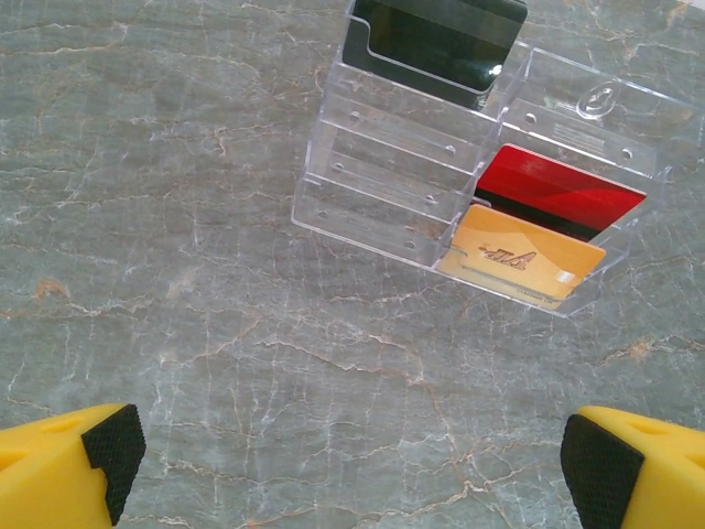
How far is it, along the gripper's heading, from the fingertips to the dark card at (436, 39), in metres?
~0.189 metres.
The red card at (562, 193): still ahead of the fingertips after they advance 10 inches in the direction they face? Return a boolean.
False
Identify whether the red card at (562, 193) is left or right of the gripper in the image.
Right.
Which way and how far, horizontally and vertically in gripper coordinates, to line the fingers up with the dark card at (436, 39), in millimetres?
43 millimetres right, 81 millimetres up.
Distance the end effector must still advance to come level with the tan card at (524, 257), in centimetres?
~17.6 centimetres.
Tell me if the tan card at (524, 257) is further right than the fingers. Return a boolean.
True
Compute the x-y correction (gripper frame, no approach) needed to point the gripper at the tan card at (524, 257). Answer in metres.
0.106 metres right, 0.040 metres down.
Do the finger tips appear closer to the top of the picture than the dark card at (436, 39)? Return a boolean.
False.
